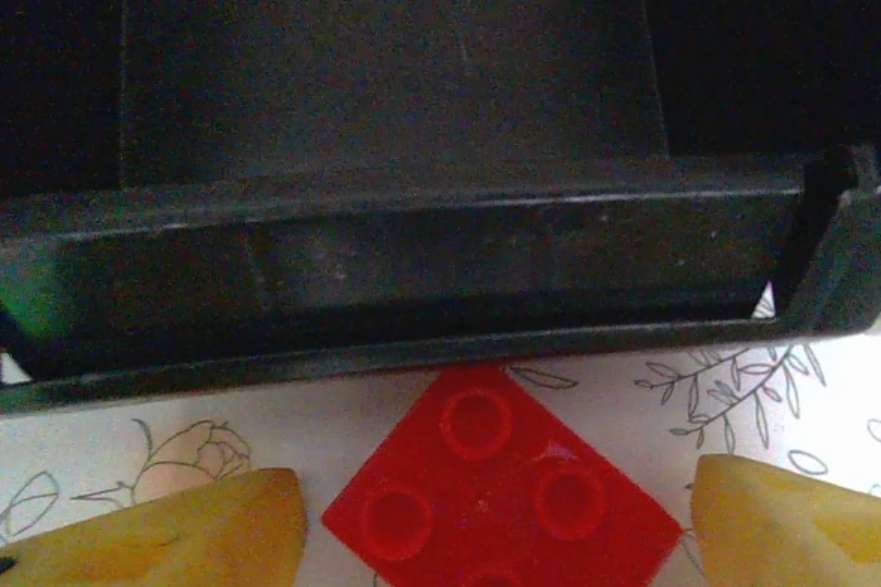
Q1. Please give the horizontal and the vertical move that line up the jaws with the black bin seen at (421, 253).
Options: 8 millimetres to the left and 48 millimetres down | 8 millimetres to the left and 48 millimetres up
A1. 8 millimetres to the left and 48 millimetres up

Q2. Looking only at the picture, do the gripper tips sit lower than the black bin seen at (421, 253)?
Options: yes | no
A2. yes

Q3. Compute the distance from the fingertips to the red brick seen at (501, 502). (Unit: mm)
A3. 16 millimetres

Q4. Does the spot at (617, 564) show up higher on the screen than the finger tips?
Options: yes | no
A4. no

